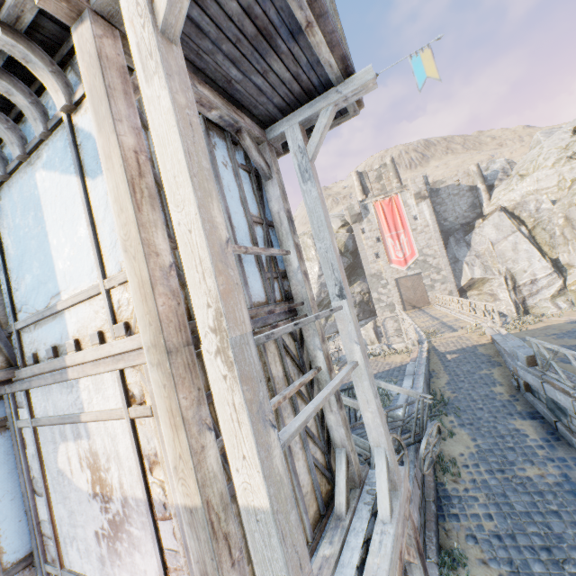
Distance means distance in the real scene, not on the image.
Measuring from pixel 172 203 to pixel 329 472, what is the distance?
448cm

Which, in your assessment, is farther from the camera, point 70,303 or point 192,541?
point 70,303

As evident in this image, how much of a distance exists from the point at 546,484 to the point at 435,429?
3131mm

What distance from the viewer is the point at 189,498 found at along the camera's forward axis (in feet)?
6.91

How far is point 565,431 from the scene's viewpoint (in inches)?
309

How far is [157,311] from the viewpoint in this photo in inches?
84.6

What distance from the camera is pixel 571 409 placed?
723 cm

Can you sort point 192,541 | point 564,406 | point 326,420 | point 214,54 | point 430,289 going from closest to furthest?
point 192,541 → point 214,54 → point 326,420 → point 564,406 → point 430,289

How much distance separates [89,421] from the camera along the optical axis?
295 cm

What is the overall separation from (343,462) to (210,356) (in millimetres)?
3485

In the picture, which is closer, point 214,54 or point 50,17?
point 50,17

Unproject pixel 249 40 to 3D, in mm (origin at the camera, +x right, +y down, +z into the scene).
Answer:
(-422, -2738, 3180)

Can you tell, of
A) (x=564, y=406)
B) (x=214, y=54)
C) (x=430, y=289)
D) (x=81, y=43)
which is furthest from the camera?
(x=430, y=289)

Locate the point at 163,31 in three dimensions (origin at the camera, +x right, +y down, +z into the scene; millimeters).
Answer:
(-892, -1832, 2061)

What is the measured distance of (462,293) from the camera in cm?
3288

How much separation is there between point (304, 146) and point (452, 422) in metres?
10.2

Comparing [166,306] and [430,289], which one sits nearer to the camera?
[166,306]

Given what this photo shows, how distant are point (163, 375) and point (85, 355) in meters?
1.32

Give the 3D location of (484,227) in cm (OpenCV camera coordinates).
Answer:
(2202, -680, 3225)

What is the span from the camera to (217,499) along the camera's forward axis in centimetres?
216

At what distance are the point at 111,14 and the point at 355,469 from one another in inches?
237

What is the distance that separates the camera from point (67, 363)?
3047 mm

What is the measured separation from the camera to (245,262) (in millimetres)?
3980
